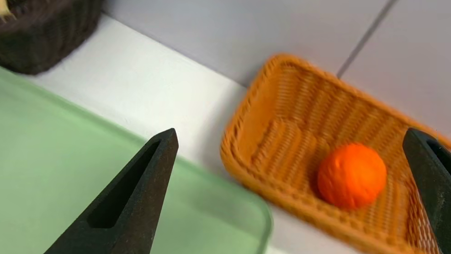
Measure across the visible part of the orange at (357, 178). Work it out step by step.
Actual size ≈ 7.4 cm
Endpoints: (320, 162), (383, 190)
Size in pixels = √((383 - 320)² + (190 - 162)²) = 69 px
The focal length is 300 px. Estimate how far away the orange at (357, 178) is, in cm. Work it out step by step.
Distance = focal length × actual size / size in pixels = 300 × 7.4 / 69 = 32.2 cm
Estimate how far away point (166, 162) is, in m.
0.11
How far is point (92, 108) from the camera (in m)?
0.34
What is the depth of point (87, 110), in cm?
32.6
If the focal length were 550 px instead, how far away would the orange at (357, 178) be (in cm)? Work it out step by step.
Distance = focal length × actual size / size in pixels = 550 × 7.4 / 69 = 59.0 cm
